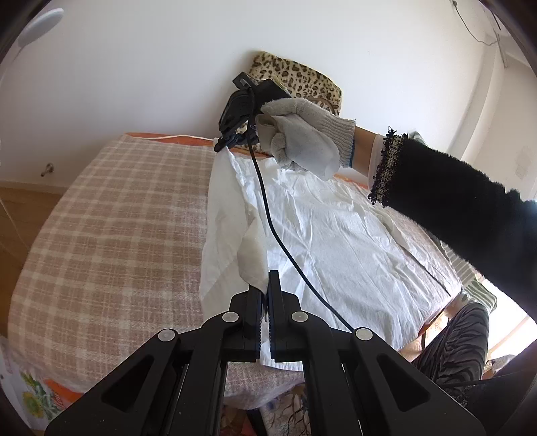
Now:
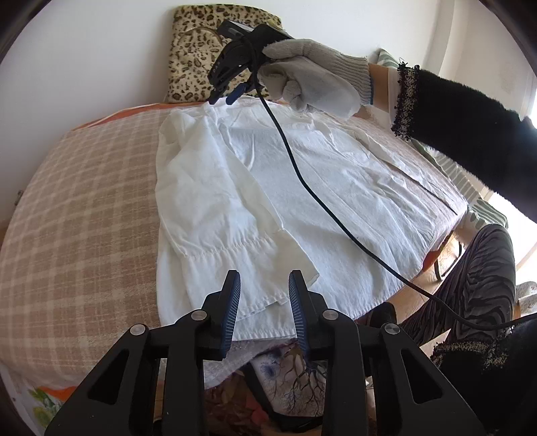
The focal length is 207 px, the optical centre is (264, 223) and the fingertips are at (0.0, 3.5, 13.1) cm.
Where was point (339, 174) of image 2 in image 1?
[370, 257]
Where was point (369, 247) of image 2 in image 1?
[385, 319]
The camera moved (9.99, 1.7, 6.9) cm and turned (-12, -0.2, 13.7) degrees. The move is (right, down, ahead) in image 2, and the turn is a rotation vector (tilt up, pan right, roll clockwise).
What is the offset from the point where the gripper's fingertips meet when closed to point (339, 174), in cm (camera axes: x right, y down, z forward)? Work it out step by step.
Match in image 1: (370, 257)
Lens distortion: too large to triangulate
Depth ≈ 31.2 cm
Right of the camera ≈ 12.1 cm
Down from the camera ≈ -7.9 cm
From the fingertips = (right, down, depth) − fingertips = (12.1, -7.9, 31.2) − (0.0, 3.5, 13.1) = (12.1, -11.4, 18.1) cm
Would closing now pinch that exact spot? no
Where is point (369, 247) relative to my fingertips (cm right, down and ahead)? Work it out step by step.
Match in image 1: (385, 319)
Lens distortion: too large to triangulate
Depth ≈ 21.4 cm
Right of the camera ≈ 12.0 cm
Down from the camera ≈ 2.8 cm
From the fingertips = (right, down, depth) − fingertips = (12.0, 2.8, 21.4) − (0.0, 3.5, 13.1) = (12.0, -0.7, 8.3) cm
Would closing now pinch that exact spot? no
